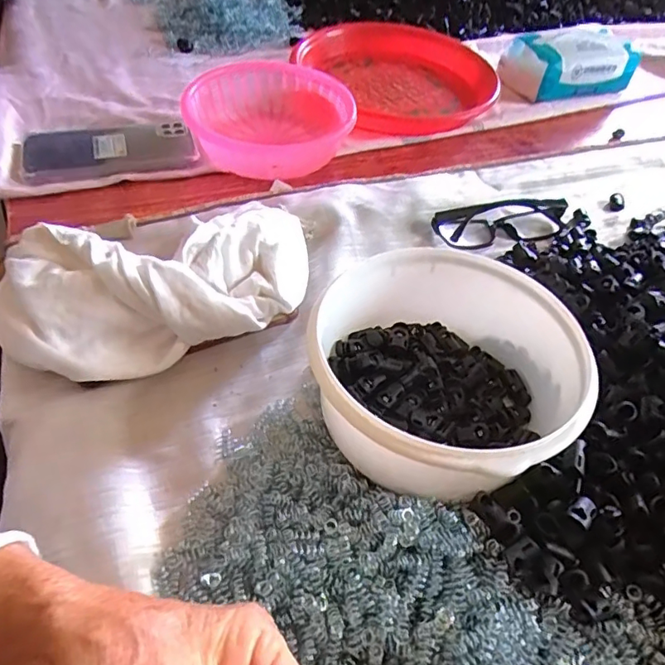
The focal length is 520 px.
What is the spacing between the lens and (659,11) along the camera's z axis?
94.4 centimetres

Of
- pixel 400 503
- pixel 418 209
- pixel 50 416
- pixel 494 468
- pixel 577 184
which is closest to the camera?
pixel 494 468

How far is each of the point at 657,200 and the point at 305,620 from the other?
1.761ft

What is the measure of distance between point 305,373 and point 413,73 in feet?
1.698

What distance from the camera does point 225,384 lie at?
36.8cm

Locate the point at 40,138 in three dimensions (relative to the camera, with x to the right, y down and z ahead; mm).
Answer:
(-345, -228, 609)

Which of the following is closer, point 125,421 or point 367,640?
point 367,640

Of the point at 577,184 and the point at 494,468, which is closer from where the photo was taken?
the point at 494,468

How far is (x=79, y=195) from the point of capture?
534 mm

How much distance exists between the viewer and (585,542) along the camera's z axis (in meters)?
0.264

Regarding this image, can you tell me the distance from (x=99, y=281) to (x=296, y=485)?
18.9 centimetres

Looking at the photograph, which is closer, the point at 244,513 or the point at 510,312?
the point at 244,513

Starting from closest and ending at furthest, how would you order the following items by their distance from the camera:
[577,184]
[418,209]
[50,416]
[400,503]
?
[400,503], [50,416], [418,209], [577,184]

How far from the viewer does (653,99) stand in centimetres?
72.5

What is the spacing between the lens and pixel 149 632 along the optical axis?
18.8 cm

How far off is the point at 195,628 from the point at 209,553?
0.091 m

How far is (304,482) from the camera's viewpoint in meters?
0.304

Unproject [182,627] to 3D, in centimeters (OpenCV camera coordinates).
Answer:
(-5.7, 11.1, 19.5)

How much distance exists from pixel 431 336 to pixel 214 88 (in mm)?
503

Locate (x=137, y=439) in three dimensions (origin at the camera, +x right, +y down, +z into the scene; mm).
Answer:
(-126, 69, 334)

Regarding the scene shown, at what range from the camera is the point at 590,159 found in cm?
59.8

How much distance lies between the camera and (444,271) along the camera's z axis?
1.183 ft

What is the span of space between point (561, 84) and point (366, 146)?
285mm
